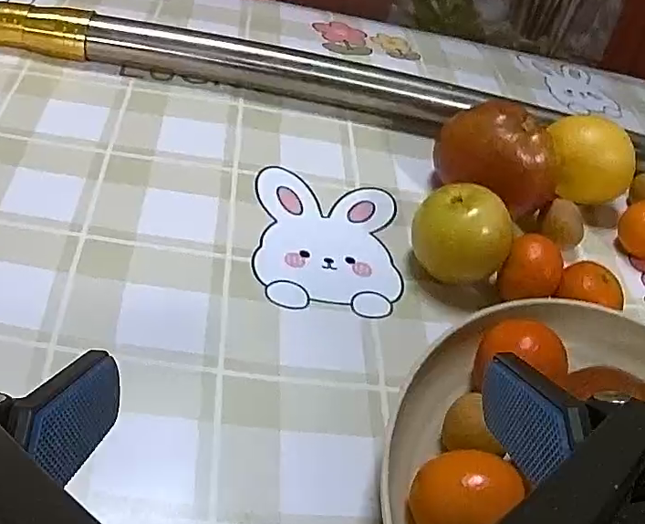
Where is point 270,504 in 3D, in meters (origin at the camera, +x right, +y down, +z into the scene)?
(-0.017, 0.084, 0.225)

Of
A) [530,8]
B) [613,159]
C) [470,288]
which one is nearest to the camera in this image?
[470,288]

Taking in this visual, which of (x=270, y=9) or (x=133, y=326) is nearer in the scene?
(x=133, y=326)

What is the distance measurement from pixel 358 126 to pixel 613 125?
155 mm

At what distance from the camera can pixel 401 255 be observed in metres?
0.33

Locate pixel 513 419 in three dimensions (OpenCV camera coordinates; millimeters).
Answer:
(36, 30, 123)

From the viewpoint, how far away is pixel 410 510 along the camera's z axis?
0.22 m

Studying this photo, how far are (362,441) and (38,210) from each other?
0.17 m

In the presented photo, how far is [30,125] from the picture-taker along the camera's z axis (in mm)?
328

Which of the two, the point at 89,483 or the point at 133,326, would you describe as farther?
the point at 133,326

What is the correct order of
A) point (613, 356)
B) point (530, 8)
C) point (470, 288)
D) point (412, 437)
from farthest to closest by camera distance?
point (530, 8)
point (470, 288)
point (613, 356)
point (412, 437)

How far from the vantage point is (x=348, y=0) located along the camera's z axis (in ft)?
2.33

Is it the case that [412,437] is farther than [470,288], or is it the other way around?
[470,288]

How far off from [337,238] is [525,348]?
0.368 feet

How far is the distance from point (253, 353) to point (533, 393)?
6.56 inches

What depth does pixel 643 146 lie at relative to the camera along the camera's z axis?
424mm

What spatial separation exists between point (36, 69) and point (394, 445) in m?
0.29

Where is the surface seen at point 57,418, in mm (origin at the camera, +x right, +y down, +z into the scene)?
(-44, 27, 106)

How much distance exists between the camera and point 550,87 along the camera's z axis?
20.23 inches

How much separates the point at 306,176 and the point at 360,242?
0.05 m

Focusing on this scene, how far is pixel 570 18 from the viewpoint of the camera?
29.13 inches

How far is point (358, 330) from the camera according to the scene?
0.29 metres

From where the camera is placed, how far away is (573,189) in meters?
0.38
